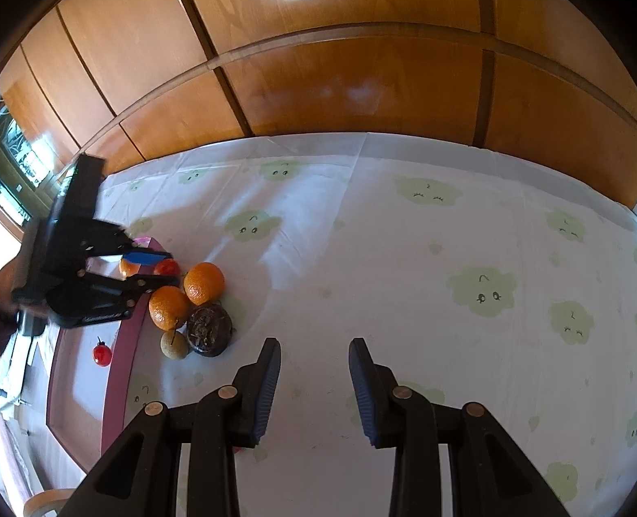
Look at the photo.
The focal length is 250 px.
The z-distance from the camera to the spot at (309, 303) is 20 cm.
The distance between the lens and the spot at (196, 364) is 18 cm.
In camera coordinates, the spot at (474, 142) has a depth of 28 cm.
Checking the spot at (326, 165) against the spot at (270, 115), the one with less depth is the spot at (326, 165).
The image puts the spot at (505, 358) at a depth of 14 cm.
